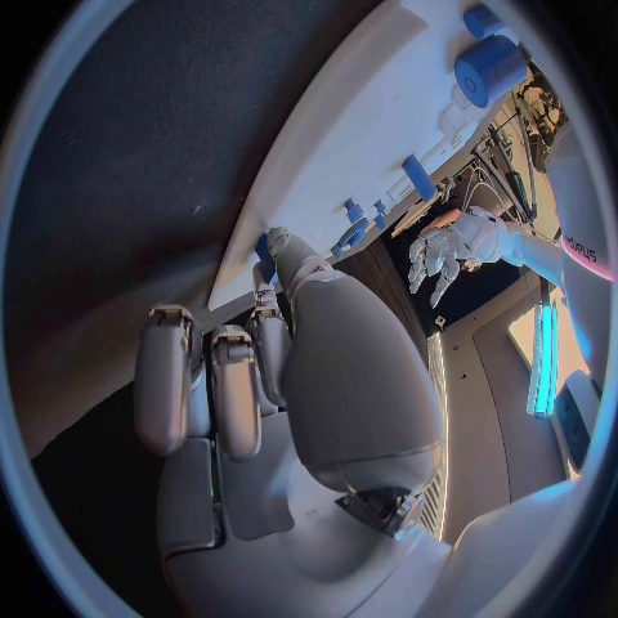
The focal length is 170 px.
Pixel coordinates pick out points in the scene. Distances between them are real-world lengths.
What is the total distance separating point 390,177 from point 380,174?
0.107ft

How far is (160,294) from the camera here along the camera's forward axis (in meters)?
0.092

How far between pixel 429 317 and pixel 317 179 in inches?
126.16

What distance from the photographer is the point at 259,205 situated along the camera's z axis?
83mm

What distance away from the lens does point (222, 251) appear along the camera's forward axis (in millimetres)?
109

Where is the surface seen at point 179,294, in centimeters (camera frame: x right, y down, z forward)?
(-9.3, -0.9, 10.9)

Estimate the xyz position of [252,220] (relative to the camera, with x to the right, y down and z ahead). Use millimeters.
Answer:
(-29, -40, 91)

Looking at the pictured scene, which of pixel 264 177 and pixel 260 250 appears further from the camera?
pixel 260 250

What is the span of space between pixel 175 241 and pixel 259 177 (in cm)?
5.0

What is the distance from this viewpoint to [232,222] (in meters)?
0.092

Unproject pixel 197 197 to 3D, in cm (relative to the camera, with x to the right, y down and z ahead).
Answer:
(-4.8, -4.0, 6.3)

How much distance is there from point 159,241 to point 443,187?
67.48 inches

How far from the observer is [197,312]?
0.155m

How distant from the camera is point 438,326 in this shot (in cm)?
247.0

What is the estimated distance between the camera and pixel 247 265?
0.141 meters

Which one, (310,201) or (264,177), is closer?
(264,177)

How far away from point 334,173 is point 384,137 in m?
0.036

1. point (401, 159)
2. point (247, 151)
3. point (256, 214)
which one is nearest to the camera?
point (247, 151)

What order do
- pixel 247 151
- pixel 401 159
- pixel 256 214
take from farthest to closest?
pixel 401 159, pixel 256 214, pixel 247 151

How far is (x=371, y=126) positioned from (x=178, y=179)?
8.7cm

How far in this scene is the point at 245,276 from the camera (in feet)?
0.517

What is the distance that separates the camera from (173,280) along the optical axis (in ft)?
0.302

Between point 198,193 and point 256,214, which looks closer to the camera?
point 198,193
